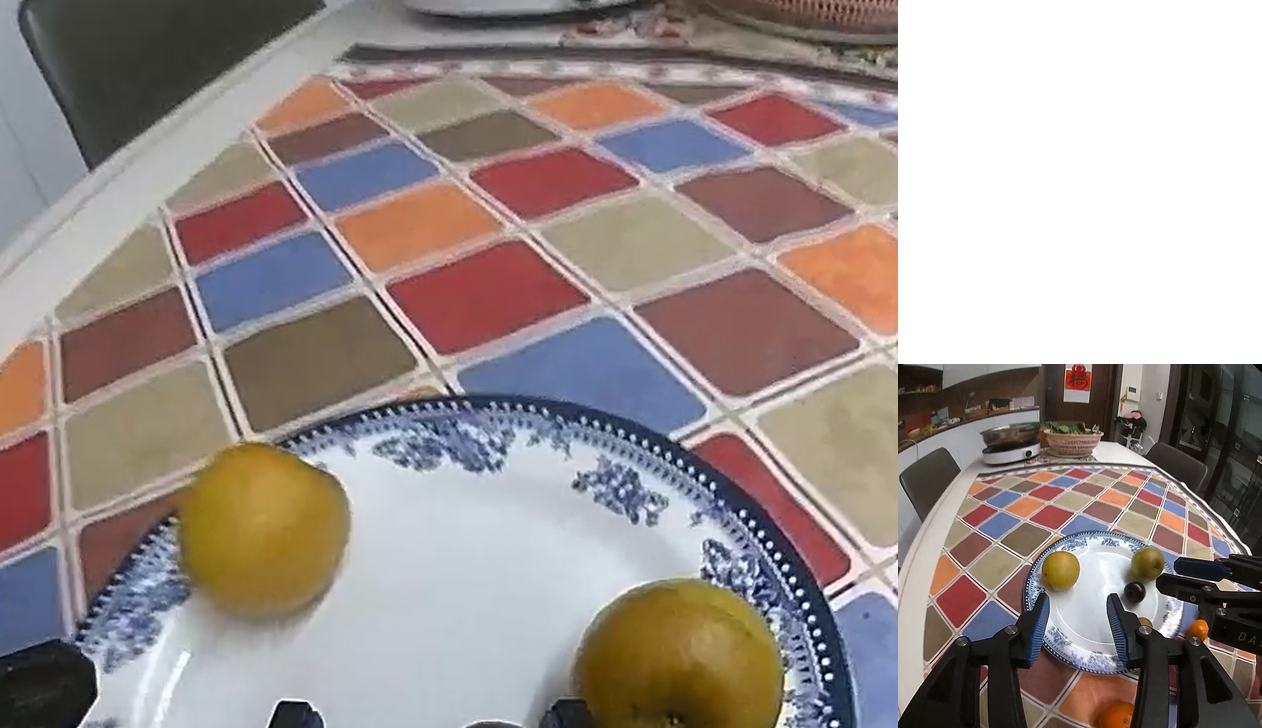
I want to know how far the green-yellow pear at (677, 665) is from the camera. Reply in plain English. 151 mm.
I want to know how far the yellow pear at (263, 530) is from the camera. Reply in plain English. 202 mm.
I want to know how far the spot at (525, 238) is from the camera. Reply in plain English. 367 mm.
I want to know how far the spot at (3, 637) is from the camera. Reply in plain English. 237 mm.
